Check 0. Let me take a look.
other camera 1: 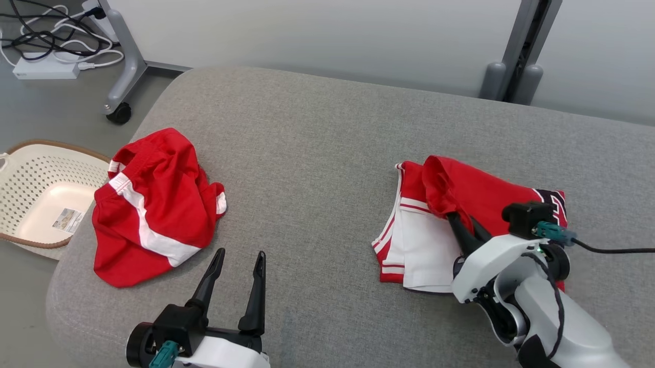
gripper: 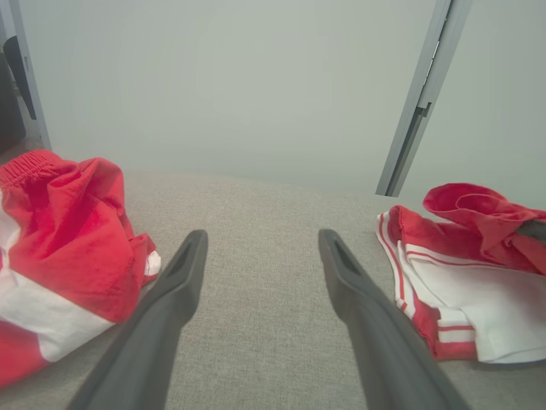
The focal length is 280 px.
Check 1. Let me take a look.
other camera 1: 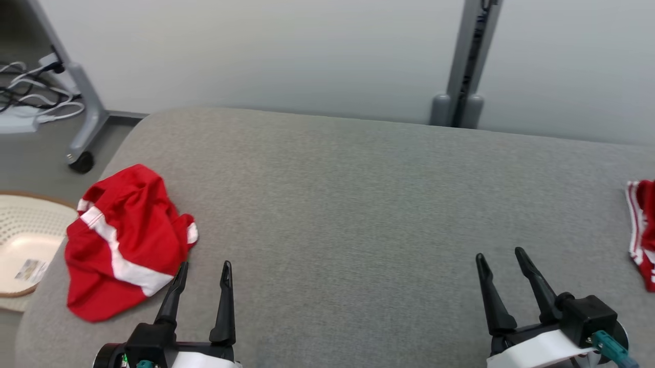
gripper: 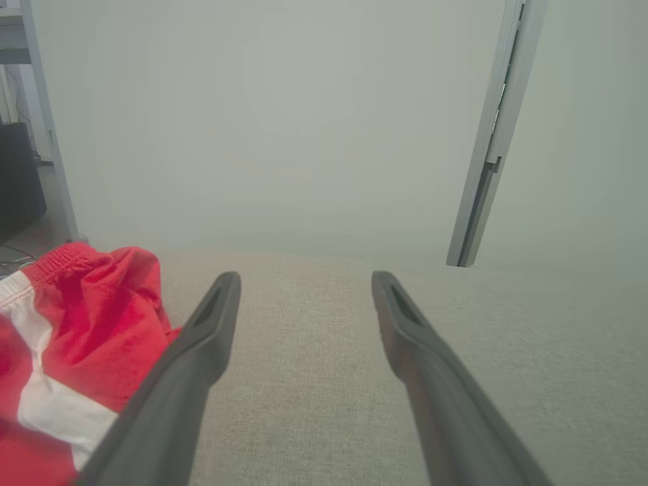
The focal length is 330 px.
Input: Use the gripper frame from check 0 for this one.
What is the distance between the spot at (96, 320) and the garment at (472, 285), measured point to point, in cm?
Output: around 31.0 centimeters
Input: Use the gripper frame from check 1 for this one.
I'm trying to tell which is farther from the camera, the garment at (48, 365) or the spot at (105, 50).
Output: the spot at (105, 50)
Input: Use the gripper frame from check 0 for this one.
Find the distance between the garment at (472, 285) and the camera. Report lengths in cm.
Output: around 25.5 centimeters
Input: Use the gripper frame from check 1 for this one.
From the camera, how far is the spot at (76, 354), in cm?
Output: around 19.3 centimeters
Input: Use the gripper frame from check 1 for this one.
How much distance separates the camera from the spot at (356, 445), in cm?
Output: around 21.9 centimeters
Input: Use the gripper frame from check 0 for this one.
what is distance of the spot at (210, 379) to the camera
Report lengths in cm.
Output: around 18.2 centimeters
